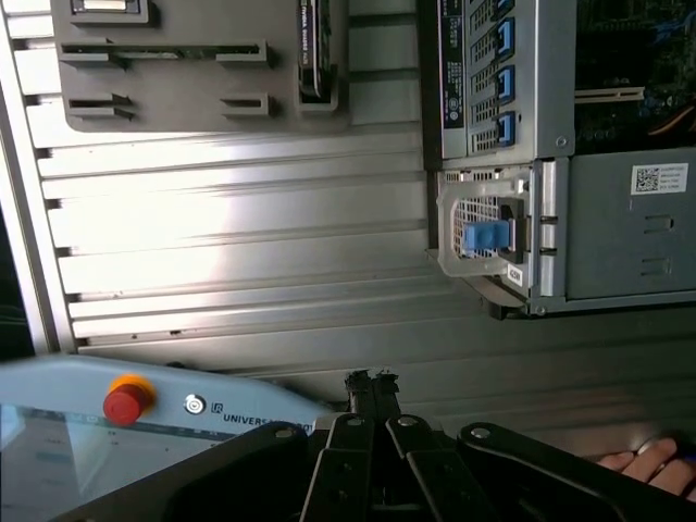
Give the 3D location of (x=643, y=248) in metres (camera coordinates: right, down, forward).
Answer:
(0.136, -0.008, 0.195)

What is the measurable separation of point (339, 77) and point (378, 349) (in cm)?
22.6

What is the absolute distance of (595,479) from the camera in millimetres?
83

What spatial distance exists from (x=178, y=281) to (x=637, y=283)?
12.70 inches

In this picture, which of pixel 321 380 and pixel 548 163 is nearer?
pixel 548 163

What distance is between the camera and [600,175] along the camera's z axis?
18.7 cm

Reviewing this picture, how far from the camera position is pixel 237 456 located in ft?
0.296

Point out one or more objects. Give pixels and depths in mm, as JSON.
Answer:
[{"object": "gpu", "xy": [315, 50], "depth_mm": 258}, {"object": "teach pendant", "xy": [65, 436], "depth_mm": 347}, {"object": "grey parts holder", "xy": [163, 108], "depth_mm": 327}, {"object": "red stop button", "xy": [127, 400], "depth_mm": 320}, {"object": "computer case", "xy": [621, 239], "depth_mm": 193}, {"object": "ribbed metal table", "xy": [239, 216], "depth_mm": 351}]

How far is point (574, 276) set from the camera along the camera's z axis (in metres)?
0.194

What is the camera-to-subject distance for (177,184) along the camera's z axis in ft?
1.133

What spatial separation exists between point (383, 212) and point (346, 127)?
7.4cm

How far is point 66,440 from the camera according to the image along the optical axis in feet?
1.144

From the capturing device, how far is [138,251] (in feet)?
1.167

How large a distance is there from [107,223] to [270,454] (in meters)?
0.324

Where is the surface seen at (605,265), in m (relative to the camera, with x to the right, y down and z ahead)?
(0.118, 0.000, 0.195)

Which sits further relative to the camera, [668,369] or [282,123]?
[668,369]

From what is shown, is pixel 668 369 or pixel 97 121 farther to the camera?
pixel 668 369

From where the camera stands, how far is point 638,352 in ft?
1.249
